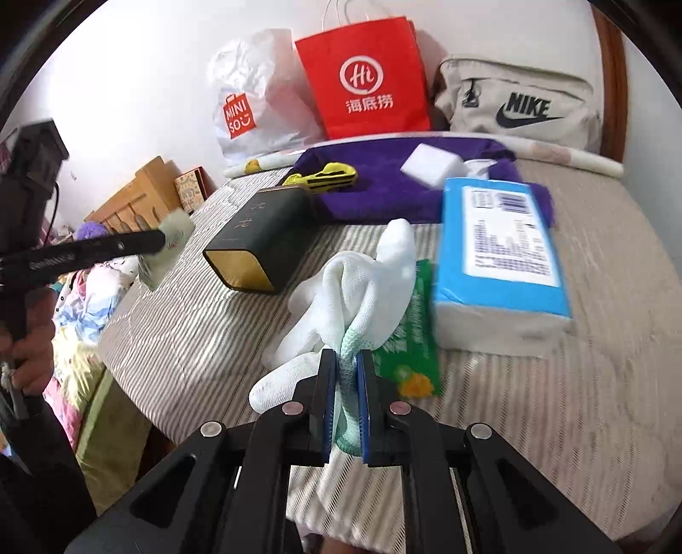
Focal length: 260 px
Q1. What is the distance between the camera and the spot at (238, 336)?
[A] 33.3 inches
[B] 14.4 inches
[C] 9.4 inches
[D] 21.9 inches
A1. [C] 9.4 inches

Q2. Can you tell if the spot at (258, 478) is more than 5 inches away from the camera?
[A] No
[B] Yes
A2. [A] No

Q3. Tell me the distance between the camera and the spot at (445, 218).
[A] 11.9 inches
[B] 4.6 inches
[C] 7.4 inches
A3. [C] 7.4 inches

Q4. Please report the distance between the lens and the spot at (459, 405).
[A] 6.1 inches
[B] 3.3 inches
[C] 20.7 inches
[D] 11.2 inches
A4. [A] 6.1 inches

